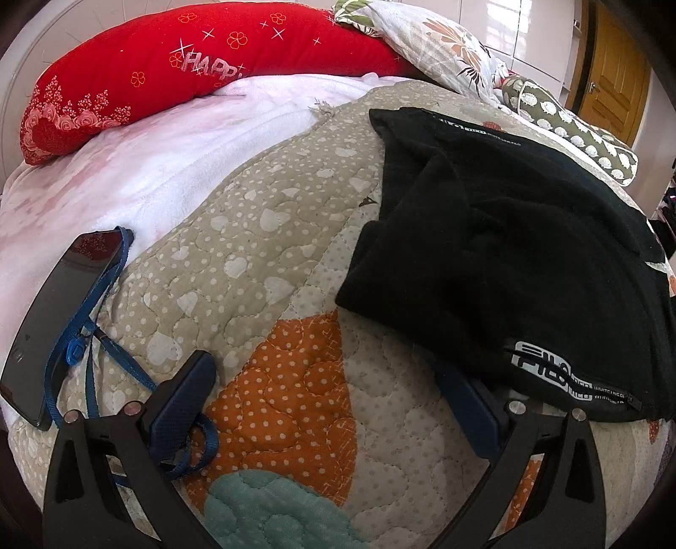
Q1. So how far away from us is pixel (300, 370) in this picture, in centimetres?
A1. 9.9 cm

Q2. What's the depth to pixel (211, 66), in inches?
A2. 12.9 in

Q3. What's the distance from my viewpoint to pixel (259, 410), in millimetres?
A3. 88 mm

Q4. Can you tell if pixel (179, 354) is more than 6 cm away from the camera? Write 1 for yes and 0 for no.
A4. 1

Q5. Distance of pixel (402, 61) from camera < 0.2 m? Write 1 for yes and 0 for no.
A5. 0

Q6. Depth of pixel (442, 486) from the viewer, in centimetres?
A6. 6.8 cm

